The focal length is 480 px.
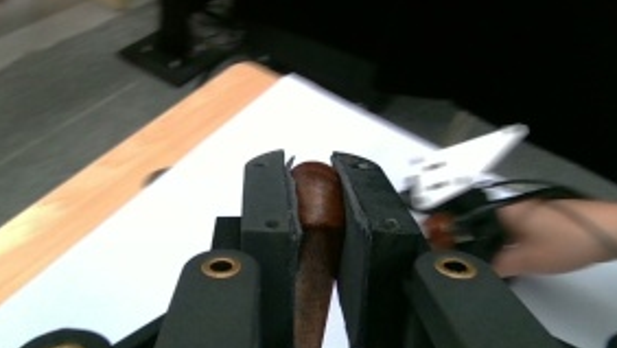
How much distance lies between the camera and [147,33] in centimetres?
183.5

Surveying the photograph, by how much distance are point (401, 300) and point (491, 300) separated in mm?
18

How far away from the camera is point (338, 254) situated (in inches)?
3.76

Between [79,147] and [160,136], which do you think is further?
[79,147]

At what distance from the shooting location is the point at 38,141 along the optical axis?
4.500ft

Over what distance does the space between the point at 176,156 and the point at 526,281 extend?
0.394 metres

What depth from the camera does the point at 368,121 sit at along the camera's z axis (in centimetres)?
61.7

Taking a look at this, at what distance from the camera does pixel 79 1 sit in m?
1.923

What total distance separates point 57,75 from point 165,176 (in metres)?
1.360

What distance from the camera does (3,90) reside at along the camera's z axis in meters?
1.491

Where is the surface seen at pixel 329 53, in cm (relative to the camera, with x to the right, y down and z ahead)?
(6.4, -38.9, 153.9)

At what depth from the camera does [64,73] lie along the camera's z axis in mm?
1602

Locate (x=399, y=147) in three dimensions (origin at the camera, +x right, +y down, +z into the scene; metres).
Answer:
(0.109, -0.032, 0.593)

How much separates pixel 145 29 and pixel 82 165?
29.95 inches

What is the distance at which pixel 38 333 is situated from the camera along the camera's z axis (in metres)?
0.364

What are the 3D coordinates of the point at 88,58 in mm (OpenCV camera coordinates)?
(-812, -428, 1679)

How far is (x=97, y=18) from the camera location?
1860 millimetres

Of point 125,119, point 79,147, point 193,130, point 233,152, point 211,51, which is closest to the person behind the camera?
point 233,152

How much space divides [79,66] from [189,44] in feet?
1.317

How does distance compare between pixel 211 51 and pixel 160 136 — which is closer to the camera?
pixel 160 136

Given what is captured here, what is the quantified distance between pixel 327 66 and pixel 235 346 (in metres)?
1.570

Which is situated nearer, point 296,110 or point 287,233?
point 287,233

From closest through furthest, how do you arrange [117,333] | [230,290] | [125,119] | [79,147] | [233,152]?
[230,290] < [117,333] < [233,152] < [79,147] < [125,119]
